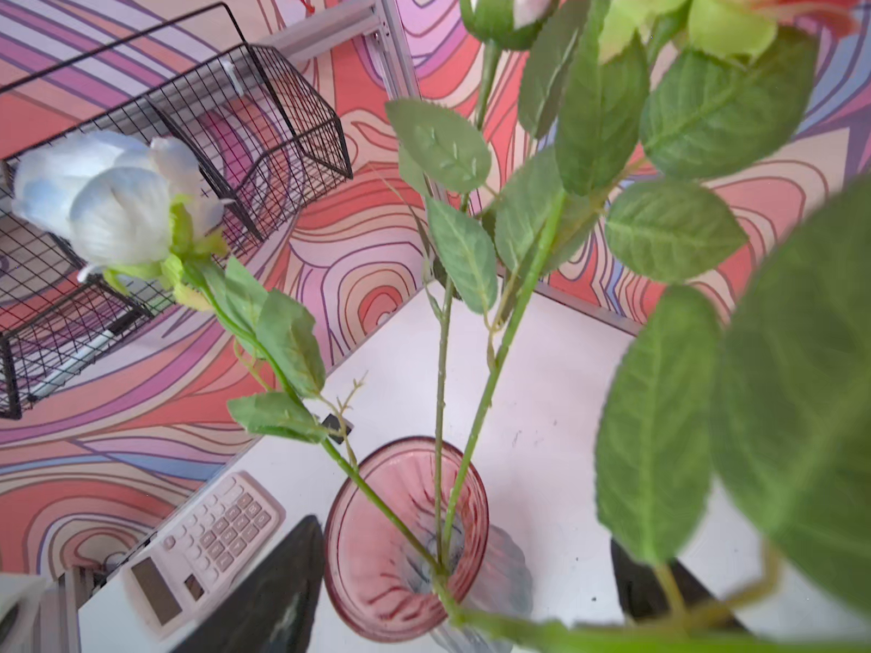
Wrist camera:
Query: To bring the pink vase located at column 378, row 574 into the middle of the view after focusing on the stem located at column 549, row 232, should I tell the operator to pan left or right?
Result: left
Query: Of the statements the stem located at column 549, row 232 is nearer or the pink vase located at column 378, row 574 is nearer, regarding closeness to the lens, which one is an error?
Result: the pink vase is nearer
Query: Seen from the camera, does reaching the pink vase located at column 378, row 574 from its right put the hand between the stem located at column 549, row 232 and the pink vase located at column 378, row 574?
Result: yes
